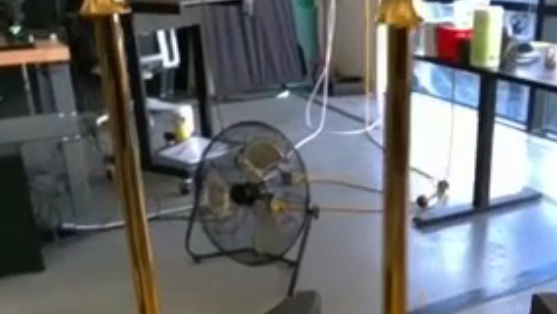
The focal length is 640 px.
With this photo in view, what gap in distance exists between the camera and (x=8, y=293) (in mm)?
2490

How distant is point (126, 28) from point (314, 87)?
85.58 inches

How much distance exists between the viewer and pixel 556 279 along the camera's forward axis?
2325mm

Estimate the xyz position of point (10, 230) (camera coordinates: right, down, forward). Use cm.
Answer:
(-101.2, 28.8, 256.9)

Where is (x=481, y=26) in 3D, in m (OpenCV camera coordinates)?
(0.752, -0.481, 2.305)

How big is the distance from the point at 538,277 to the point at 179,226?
1.613 m

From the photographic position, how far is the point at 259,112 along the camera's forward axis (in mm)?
4674

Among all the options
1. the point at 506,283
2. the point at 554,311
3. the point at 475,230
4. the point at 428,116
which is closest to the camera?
the point at 554,311

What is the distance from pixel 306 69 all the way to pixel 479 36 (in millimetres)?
3057

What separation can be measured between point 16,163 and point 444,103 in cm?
316.3

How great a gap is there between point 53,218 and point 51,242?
0.129 meters

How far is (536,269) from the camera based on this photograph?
7.944 ft

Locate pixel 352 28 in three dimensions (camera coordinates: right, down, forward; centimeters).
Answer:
(60.5, -102.2, 514.5)

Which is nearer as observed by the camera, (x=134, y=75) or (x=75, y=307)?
(x=75, y=307)

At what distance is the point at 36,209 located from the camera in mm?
2780

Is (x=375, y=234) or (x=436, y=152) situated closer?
(x=375, y=234)

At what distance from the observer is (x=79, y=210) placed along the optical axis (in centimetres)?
304.5

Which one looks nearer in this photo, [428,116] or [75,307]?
[75,307]

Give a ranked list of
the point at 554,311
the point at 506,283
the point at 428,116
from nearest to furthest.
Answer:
the point at 554,311, the point at 506,283, the point at 428,116

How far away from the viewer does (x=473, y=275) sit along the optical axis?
2.404 m

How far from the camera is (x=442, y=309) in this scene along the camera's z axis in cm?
218.5

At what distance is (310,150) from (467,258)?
1.615 m

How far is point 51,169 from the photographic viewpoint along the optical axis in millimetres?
2948
